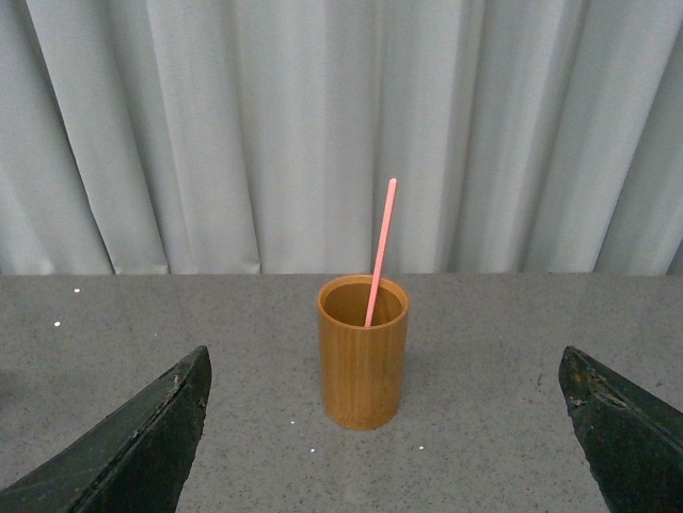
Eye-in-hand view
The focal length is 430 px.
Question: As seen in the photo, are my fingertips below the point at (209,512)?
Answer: no

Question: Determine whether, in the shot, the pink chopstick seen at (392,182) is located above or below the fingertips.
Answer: above

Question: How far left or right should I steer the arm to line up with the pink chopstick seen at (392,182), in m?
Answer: 0.038 to the right

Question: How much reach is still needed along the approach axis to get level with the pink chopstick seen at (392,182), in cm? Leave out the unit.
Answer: 30.7

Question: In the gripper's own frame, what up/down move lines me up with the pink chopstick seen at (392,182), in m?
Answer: 0.066 down

